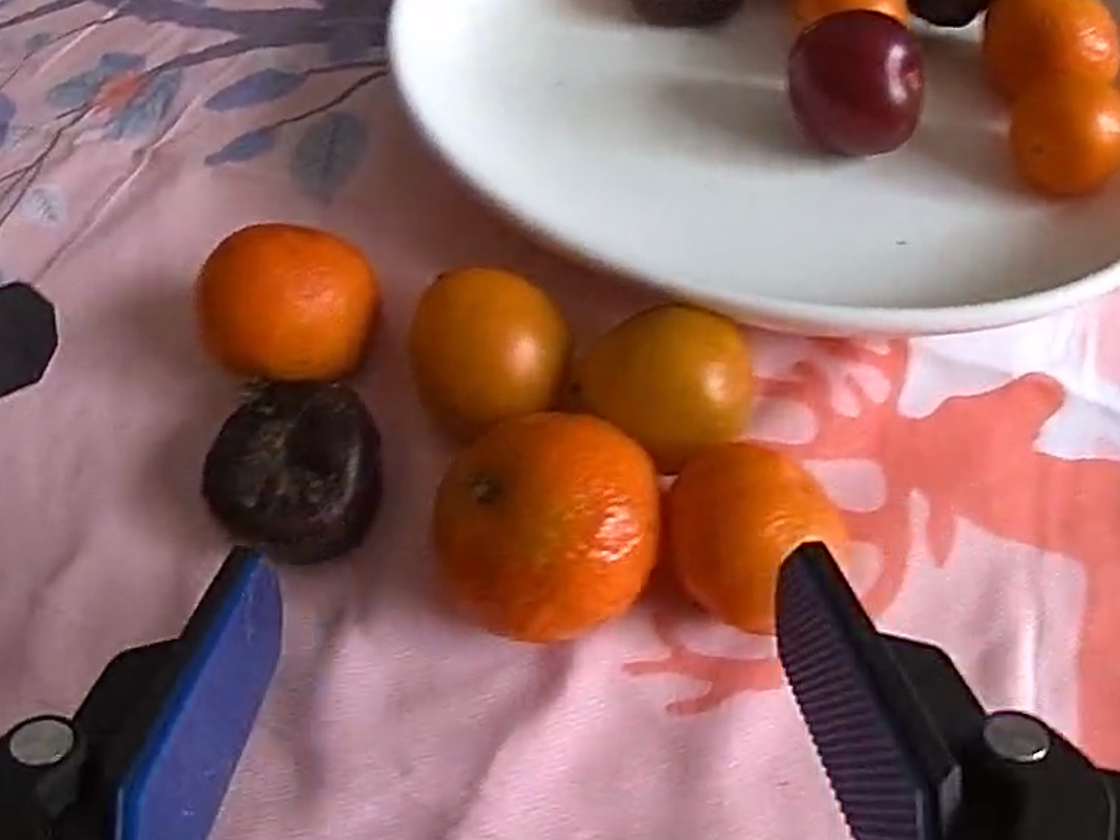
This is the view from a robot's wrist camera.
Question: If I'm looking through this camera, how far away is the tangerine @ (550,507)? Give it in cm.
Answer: 15.5

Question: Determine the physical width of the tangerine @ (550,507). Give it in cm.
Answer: 4.2

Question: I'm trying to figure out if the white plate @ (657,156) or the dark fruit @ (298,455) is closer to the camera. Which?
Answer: dark fruit

